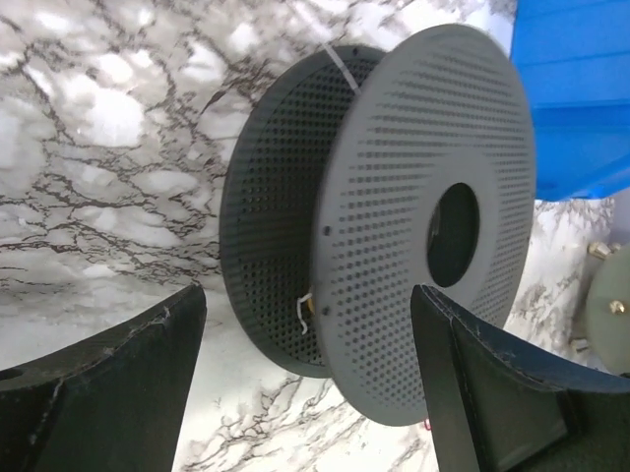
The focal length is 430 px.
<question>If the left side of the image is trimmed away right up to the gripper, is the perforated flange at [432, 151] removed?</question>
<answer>no</answer>
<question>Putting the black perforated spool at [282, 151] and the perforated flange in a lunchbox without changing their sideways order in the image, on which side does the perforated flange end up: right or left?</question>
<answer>right</answer>
